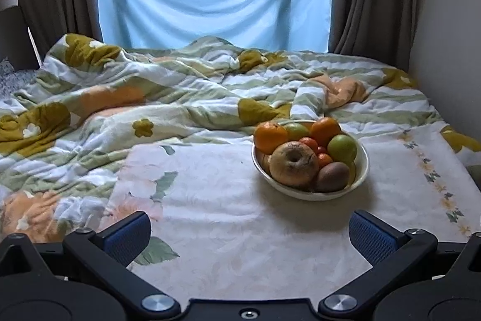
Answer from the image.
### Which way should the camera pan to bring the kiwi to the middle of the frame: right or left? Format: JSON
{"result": "right"}

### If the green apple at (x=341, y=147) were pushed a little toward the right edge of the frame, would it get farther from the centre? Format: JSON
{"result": "yes"}

